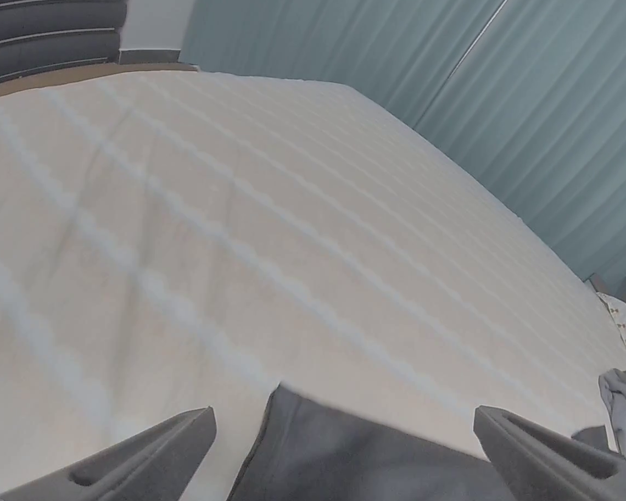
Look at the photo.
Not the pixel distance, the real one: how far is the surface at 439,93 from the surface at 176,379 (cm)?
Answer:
148.2 centimeters
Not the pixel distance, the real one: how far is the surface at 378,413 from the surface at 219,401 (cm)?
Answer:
11.4 centimeters
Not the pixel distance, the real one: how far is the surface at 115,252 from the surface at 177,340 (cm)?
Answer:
8.2 centimeters
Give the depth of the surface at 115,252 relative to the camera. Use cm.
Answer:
18.6 centimeters
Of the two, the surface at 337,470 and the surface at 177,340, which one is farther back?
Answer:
the surface at 177,340
